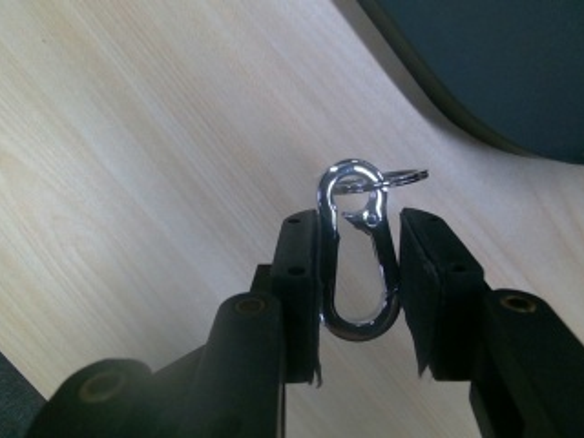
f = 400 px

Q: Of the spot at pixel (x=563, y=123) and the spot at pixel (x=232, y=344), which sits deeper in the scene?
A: the spot at pixel (x=563, y=123)
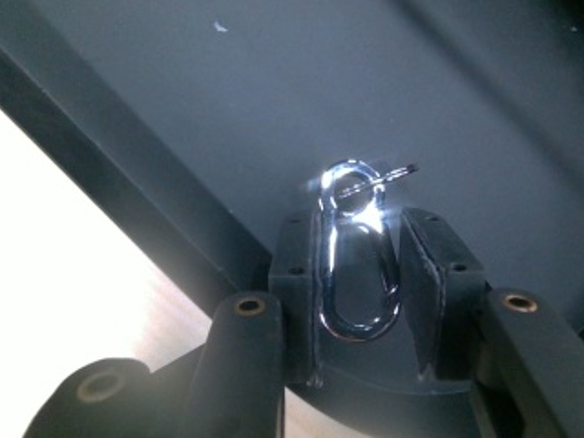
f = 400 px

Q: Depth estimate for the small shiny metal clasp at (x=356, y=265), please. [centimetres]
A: 12.1 centimeters
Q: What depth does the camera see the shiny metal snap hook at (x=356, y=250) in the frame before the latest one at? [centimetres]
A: 17.9 centimeters
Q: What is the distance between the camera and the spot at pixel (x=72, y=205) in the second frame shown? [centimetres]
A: 13.8 centimeters
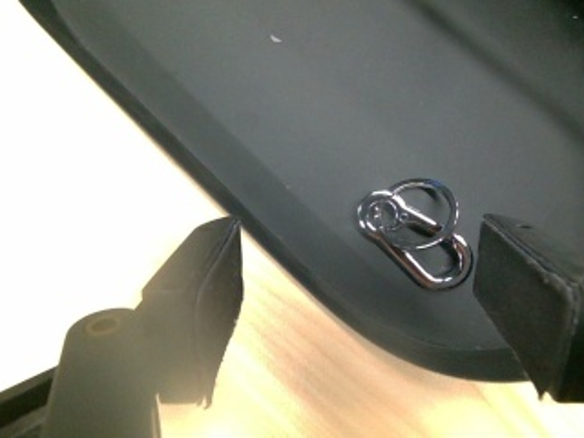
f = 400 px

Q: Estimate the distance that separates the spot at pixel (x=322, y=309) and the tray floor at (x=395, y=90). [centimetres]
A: 9.2 centimeters
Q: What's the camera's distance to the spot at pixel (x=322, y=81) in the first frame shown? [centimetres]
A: 16.7 centimeters
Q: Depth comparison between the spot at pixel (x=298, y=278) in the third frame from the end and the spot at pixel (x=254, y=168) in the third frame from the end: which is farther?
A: the spot at pixel (x=254, y=168) in the third frame from the end
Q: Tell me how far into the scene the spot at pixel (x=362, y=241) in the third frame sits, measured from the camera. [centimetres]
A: 15.5 centimeters
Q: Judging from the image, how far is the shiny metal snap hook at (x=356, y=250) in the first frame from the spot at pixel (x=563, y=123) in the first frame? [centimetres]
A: 10.3 centimeters
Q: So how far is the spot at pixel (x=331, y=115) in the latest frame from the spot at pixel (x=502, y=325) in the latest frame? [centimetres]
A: 10.2 centimeters
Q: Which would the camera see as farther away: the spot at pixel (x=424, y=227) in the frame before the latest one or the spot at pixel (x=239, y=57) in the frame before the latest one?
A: the spot at pixel (x=239, y=57) in the frame before the latest one
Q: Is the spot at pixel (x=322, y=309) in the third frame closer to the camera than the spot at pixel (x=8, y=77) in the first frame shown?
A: yes
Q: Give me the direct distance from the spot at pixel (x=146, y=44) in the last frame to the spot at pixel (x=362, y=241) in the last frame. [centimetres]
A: 12.0 centimeters
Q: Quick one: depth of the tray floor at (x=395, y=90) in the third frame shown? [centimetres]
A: 15.5 centimeters
